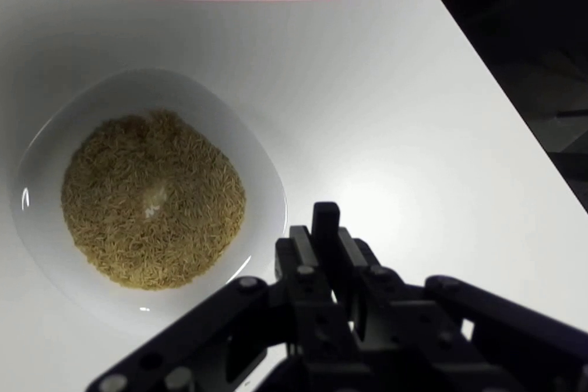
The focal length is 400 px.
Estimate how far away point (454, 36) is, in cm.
35.7
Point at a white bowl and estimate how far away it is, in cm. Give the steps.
Location: (138, 310)
Edge pixels: (36, 261), (254, 136)
Size in pixels = √((254 − 36)² + (261 − 136)²) = 251 px
Actual size ≈ 21.6 cm
Distance from the camera = focal length × actual size / size in pixels = 400 × 21.6 / 251 = 34.4 cm
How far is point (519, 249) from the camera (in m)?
0.394
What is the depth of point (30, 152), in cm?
33.1
